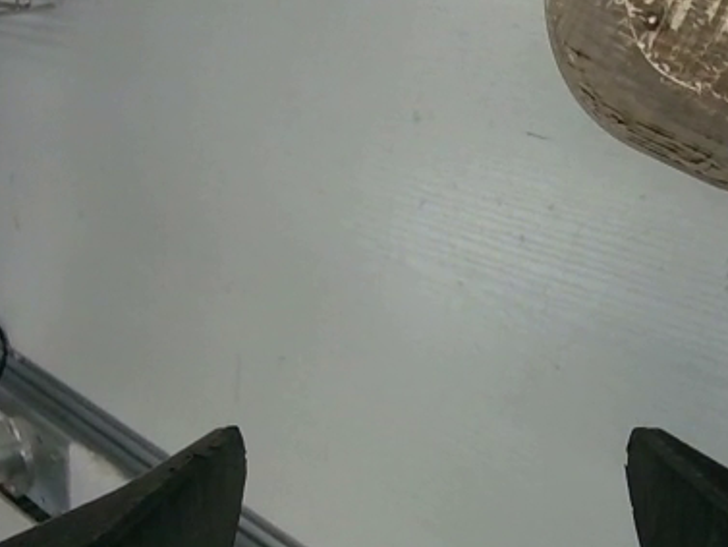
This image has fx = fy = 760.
How much larger is the depth of the point at <109, 0> than that of the point at <263, 107>?
a. 3.7 cm
b. 1.9 cm
c. 7.2 cm
d. 1.0 cm
c. 7.2 cm

Report the depth value at the point at <586, 149>.
a. 29.9 cm
b. 17.3 cm
c. 51.7 cm
a. 29.9 cm

How far is the point at <678, 482> from where the picture was taken?
a. 7.7 cm
b. 5.3 cm
c. 11.1 cm
d. 3.6 cm
c. 11.1 cm

Where along the depth axis is the point at <344, 263>, counting from the camera?
a. 18.6 cm
b. 39.7 cm
b. 39.7 cm

whats closer to the camera the point at <638, 53> or the point at <319, 279>
a. the point at <319, 279>
b. the point at <638, 53>
b. the point at <638, 53>

Measure the point at <263, 107> to the point at <319, 279>, straight line.
a. 16.7 cm
b. 9.6 cm
b. 9.6 cm

